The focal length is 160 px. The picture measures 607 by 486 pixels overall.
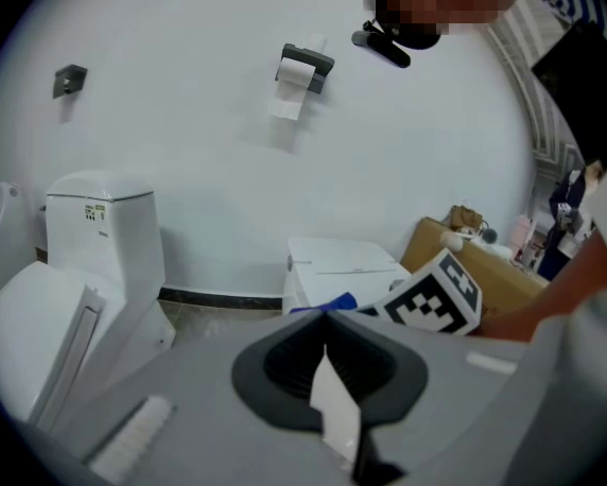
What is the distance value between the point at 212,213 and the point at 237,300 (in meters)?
0.459

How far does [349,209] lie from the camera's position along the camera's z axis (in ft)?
2.245

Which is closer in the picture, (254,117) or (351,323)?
(351,323)

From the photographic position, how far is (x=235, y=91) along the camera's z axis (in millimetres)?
399

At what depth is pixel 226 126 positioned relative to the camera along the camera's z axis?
0.454 metres

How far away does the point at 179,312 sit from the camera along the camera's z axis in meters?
0.691

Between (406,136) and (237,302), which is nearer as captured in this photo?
(406,136)

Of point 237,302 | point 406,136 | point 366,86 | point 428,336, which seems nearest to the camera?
point 428,336

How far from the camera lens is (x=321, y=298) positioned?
0.328 metres

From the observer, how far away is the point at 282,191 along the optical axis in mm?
598

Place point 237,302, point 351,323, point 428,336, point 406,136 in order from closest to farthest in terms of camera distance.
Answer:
point 428,336 < point 351,323 < point 406,136 < point 237,302

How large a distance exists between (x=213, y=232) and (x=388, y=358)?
700 mm

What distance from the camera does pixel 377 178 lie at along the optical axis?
25.21 inches

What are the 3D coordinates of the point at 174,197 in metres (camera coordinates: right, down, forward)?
(-0.503, -0.164, 0.523)

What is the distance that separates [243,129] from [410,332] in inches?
25.78

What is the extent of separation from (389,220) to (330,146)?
48.4 cm

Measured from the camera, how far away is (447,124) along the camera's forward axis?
1.797 feet

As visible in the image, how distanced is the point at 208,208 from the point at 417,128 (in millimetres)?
1014

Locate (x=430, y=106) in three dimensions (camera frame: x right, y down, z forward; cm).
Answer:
(63.5, -69.6, 49.5)

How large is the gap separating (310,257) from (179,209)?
1.779ft

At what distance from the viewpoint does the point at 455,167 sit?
682 millimetres

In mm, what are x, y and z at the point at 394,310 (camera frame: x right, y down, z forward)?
(80, 63, 126)

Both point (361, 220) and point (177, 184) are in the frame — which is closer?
point (177, 184)
